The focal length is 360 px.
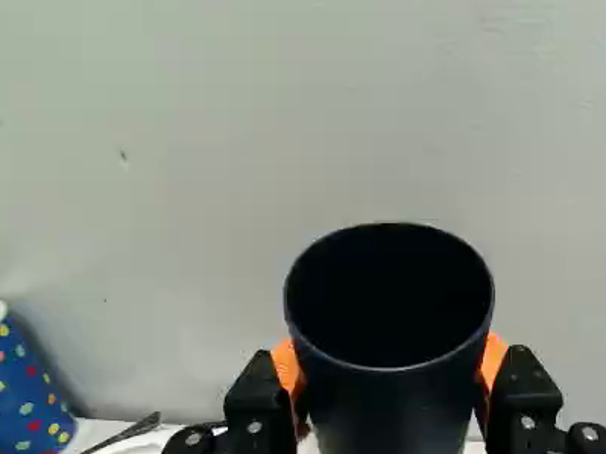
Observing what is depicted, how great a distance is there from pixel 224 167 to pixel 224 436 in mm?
160

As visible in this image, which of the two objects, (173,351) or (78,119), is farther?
(173,351)

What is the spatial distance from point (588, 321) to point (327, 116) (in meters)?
0.207

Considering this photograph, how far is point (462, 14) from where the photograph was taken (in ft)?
0.546

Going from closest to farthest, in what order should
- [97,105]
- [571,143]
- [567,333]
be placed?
[571,143] → [567,333] → [97,105]

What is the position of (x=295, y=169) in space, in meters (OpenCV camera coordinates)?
(-0.003, -0.034, 0.228)

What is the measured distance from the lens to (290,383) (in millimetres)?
132

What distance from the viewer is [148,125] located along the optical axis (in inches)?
9.86

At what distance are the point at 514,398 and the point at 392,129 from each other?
0.146 meters

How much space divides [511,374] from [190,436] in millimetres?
112

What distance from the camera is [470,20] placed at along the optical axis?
166mm

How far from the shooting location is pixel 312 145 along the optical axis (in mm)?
218

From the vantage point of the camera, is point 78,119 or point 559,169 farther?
point 78,119

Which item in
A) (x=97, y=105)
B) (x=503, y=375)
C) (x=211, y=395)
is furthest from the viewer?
(x=211, y=395)

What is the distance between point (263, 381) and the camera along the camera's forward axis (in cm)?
12.7

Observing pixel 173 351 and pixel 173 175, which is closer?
pixel 173 175

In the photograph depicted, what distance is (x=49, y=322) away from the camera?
375 mm

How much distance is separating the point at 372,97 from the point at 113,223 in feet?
0.677

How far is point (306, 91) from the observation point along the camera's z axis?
0.207 meters

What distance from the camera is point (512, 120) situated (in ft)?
0.568

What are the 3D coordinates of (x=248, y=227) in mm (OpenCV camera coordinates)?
(-34, 1, 256)

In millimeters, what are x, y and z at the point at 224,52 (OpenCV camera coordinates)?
(-39, -90, 215)

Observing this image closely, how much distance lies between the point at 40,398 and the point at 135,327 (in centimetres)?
12.2
